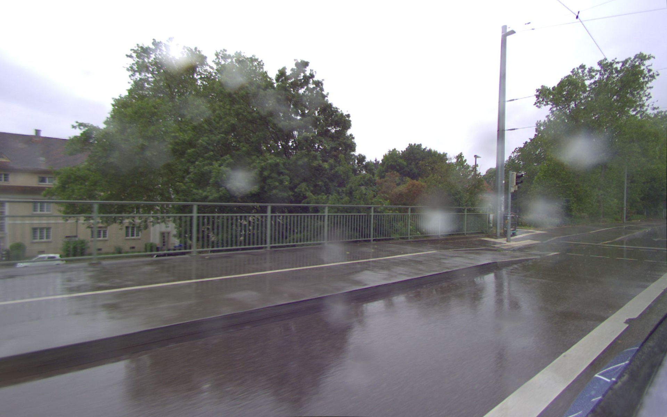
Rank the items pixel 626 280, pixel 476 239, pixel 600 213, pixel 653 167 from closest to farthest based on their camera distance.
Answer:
pixel 626 280 < pixel 476 239 < pixel 653 167 < pixel 600 213

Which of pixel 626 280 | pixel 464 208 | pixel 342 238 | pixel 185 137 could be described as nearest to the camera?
pixel 626 280

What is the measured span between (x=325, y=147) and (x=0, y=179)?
143 ft

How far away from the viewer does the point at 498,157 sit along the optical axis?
794 inches

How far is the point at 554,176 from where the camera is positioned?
29322 mm

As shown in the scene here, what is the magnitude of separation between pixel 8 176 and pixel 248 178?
138 feet

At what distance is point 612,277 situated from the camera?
7657mm

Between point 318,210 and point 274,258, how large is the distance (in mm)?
5320

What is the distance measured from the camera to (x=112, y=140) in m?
23.3

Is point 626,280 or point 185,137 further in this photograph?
point 185,137

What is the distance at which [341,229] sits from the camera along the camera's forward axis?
12078 mm

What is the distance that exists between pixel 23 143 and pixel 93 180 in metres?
26.8

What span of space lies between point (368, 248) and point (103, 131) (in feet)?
70.6

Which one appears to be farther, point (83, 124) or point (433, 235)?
point (83, 124)

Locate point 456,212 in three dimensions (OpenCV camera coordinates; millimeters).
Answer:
(5870, 341, 15901)

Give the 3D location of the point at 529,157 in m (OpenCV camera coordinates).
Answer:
(40.13, -9.08, 68.99)

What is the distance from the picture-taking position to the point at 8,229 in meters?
39.7

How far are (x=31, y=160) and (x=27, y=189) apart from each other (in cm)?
397

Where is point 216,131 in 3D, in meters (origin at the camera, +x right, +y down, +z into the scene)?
(-6.08, -3.81, 18.72)

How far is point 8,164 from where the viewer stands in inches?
1588

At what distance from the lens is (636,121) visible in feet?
105

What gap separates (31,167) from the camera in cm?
4151

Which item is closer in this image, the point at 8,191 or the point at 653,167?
the point at 653,167
